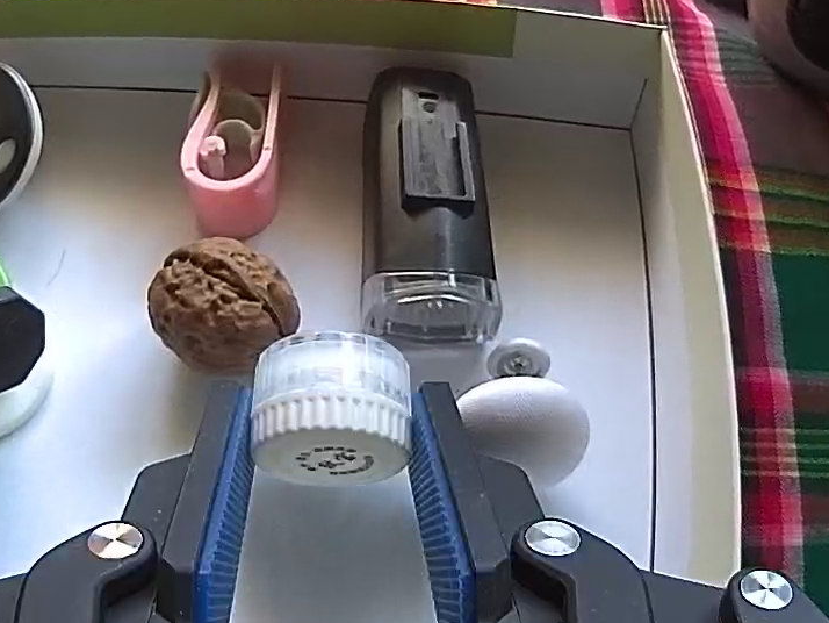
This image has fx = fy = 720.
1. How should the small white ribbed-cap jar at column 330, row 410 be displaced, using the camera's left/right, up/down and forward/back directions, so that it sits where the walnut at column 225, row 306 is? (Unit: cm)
Left 1.9 centimeters / up 1.3 centimeters / forward 2.5 centimeters
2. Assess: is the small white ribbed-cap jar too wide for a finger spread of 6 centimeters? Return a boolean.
False
